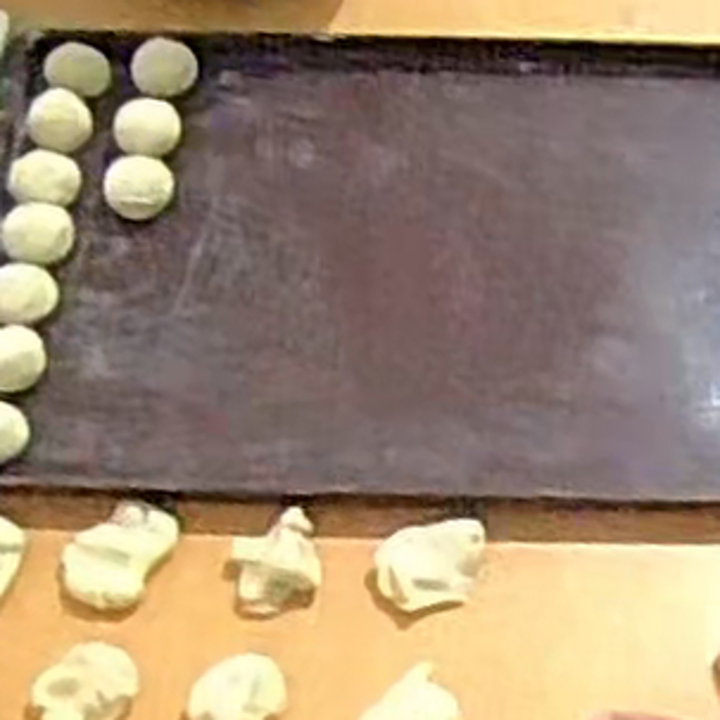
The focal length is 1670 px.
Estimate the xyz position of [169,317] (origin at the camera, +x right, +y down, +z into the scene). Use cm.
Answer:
(-8.6, -2.0, 77.6)

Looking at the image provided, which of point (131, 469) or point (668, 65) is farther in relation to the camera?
point (668, 65)

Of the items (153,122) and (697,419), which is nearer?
(697,419)

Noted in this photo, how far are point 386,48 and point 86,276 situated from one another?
185 millimetres

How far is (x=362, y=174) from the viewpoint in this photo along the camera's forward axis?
80.6 cm

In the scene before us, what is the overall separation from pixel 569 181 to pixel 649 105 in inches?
2.34

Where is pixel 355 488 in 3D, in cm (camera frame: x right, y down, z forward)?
(-0.2, 5.4, 71.6)

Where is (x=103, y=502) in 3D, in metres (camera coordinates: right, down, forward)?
(-0.106, 0.058, 0.718)

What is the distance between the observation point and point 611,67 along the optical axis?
2.683 feet

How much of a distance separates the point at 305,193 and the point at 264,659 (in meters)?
0.23

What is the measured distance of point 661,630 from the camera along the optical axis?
68.1cm

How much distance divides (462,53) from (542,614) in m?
0.29

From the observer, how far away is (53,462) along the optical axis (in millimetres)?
735

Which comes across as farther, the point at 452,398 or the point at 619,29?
the point at 619,29

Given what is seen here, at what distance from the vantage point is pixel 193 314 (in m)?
0.78

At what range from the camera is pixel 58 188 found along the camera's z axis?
0.80 meters

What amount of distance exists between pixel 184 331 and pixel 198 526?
10.0 cm

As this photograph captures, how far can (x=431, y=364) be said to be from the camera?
753 millimetres

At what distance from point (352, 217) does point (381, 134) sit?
0.05m

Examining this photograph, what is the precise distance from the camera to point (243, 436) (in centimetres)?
74.2

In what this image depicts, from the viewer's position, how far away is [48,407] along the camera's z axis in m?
0.75
